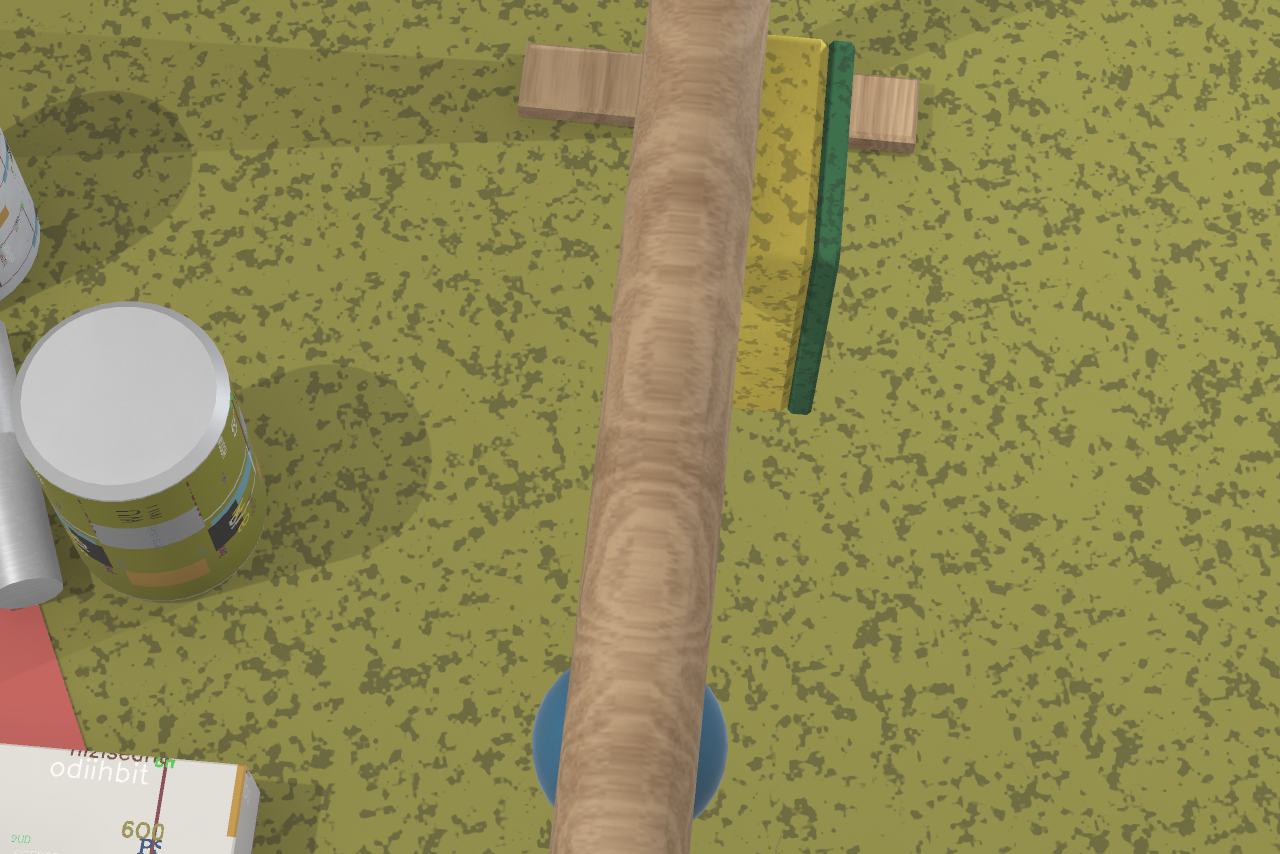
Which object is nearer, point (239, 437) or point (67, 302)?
point (239, 437)

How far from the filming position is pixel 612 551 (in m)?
0.512

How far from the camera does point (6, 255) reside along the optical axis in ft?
3.158

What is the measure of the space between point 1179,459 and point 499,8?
33.2 cm

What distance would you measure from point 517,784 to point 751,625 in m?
0.105

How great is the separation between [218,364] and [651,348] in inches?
14.33

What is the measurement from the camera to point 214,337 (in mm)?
985

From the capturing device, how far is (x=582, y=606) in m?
0.513

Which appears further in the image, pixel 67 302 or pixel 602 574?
pixel 67 302

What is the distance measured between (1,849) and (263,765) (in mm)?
100

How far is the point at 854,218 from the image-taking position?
3.310 feet

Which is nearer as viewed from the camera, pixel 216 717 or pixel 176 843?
pixel 176 843

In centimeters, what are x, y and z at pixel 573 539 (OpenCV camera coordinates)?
(-2.5, 4.2, 95.4)

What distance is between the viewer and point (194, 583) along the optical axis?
928mm

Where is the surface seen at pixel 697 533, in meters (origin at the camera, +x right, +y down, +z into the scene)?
(0.012, 0.022, 0.515)

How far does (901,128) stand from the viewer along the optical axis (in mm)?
1011

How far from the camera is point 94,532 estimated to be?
87.8cm
